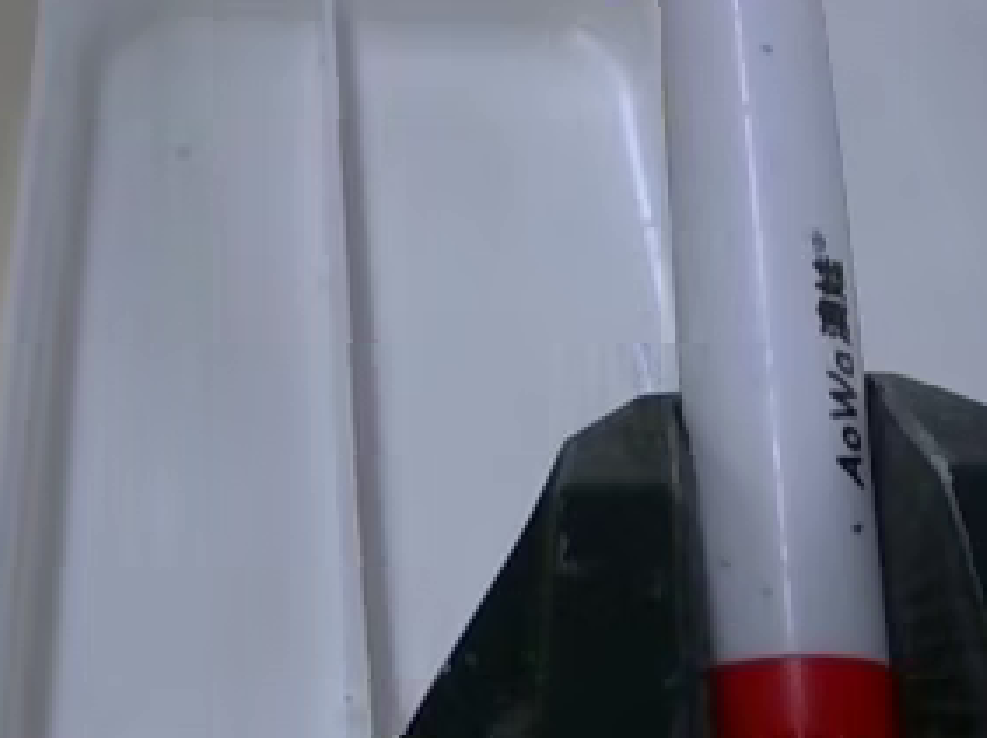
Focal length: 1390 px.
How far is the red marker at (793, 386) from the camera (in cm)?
9.4
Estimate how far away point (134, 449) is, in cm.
16.6
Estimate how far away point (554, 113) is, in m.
0.211
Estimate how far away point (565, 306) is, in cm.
19.1
